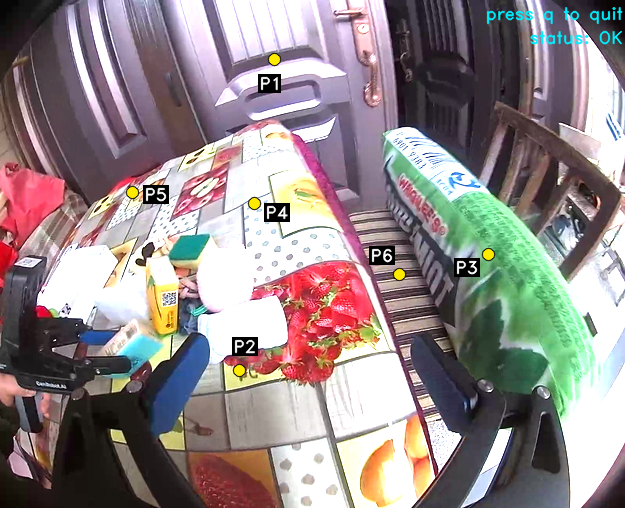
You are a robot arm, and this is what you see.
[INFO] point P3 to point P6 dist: 207 millimeters
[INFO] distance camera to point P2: 194 millimeters
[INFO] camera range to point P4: 346 millimeters
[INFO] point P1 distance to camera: 637 millimeters
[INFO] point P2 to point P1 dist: 959 millimeters
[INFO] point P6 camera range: 438 millimeters
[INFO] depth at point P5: 561 millimeters
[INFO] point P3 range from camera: 241 millimeters
